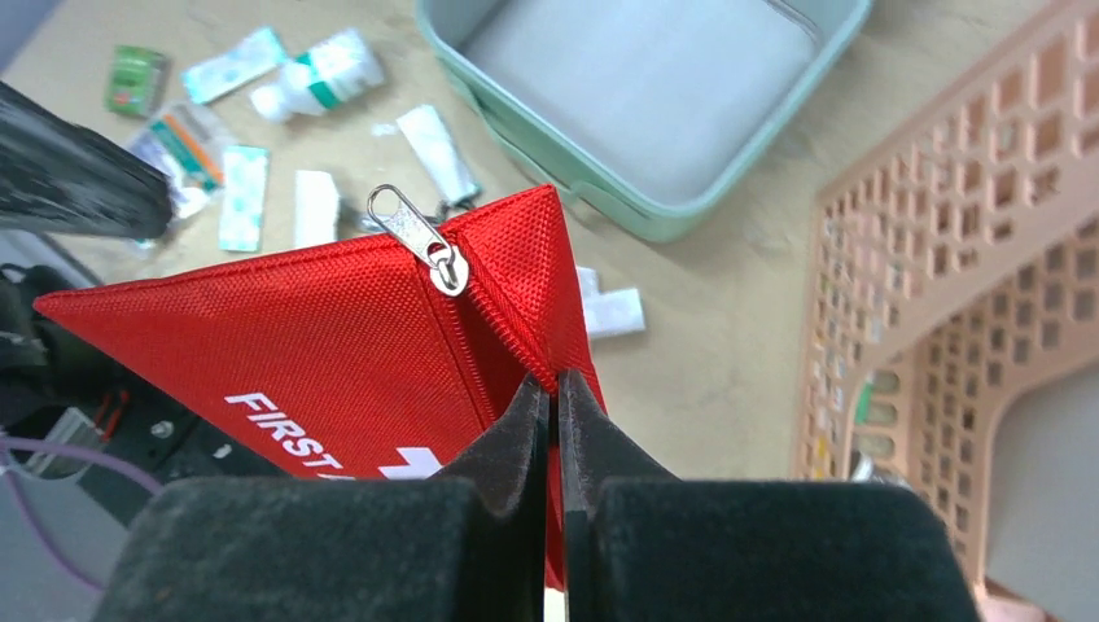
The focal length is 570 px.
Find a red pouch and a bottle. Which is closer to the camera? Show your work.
Red pouch: pixel (353, 369), depth: about 14.7 cm
Bottle: pixel (333, 71), depth: about 43.2 cm
Depths: 14.7 < 43.2
Closer to the camera: red pouch
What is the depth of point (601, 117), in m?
0.45
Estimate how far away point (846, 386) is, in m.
0.34
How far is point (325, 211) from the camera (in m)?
0.43
